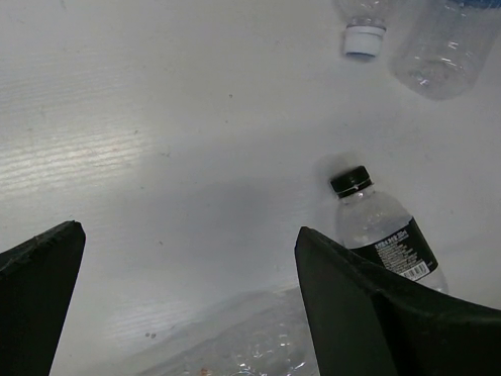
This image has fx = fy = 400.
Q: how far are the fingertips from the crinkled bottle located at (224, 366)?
25.7 cm
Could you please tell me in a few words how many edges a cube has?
Twelve edges
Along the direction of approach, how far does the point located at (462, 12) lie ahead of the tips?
28.1 cm
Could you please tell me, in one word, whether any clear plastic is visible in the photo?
Yes
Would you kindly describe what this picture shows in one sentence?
Several clear plastic bottles lie on a pale, lightly scuffed surface, with the dark jaws of a gripper at the lower edge of the view.
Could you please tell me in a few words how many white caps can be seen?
One white cap
